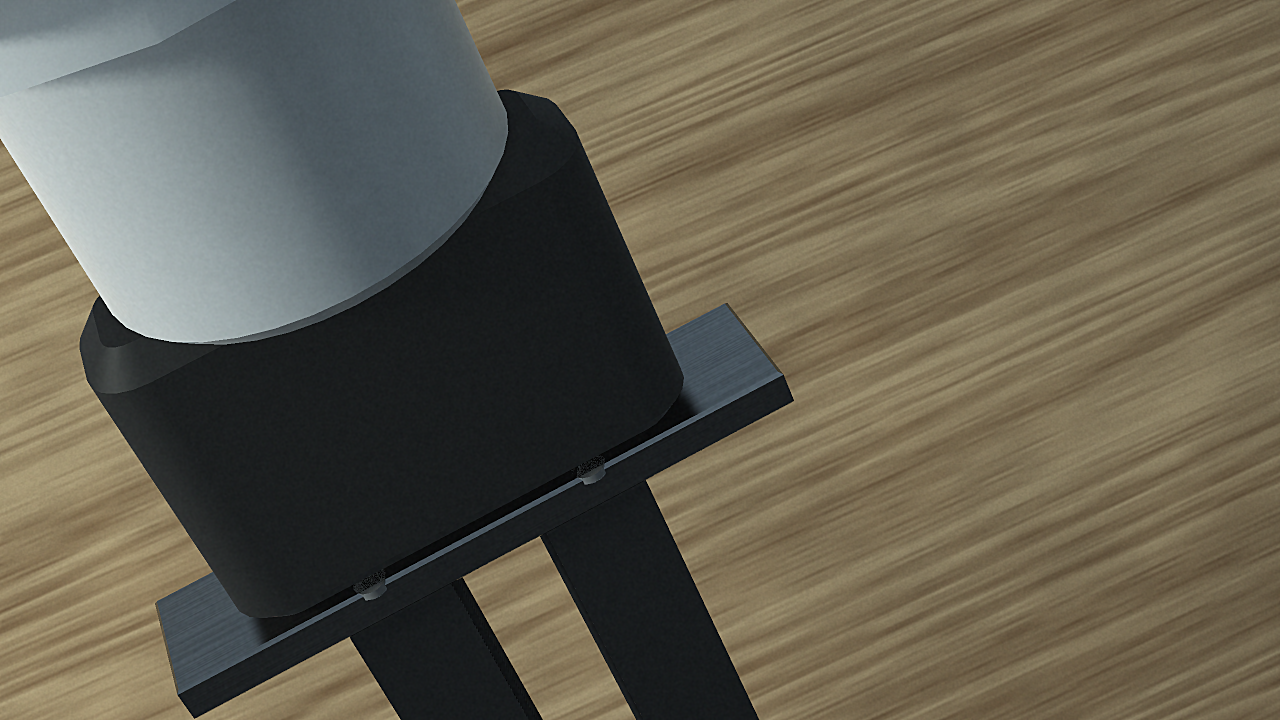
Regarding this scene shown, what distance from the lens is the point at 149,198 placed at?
238 millimetres

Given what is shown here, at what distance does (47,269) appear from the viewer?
0.673 metres

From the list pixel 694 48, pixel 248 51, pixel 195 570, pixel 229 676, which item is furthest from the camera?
pixel 694 48

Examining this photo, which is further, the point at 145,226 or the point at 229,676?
the point at 229,676

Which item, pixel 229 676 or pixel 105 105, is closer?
pixel 105 105

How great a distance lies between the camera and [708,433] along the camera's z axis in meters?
0.297

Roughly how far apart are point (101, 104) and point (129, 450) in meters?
0.440

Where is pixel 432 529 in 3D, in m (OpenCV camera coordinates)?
(-0.028, 0.023, 0.288)

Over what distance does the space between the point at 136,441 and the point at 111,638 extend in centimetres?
38.9

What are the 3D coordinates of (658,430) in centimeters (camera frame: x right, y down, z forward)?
(0.3, 1.0, 29.6)

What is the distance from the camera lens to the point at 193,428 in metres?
0.268

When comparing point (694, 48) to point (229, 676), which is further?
point (694, 48)

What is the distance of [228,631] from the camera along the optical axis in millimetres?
295

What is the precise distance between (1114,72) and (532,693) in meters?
0.275

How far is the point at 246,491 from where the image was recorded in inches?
10.85

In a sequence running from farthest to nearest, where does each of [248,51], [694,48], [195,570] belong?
1. [694,48]
2. [195,570]
3. [248,51]

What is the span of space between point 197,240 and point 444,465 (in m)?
0.056

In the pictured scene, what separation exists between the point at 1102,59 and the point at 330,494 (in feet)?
1.548

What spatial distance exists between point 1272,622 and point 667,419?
15.74 inches

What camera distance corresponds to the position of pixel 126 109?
231 mm

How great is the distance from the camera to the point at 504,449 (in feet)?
0.937

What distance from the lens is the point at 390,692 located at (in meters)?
0.303

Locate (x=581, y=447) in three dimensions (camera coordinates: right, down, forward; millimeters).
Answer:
(-8, 12, 290)
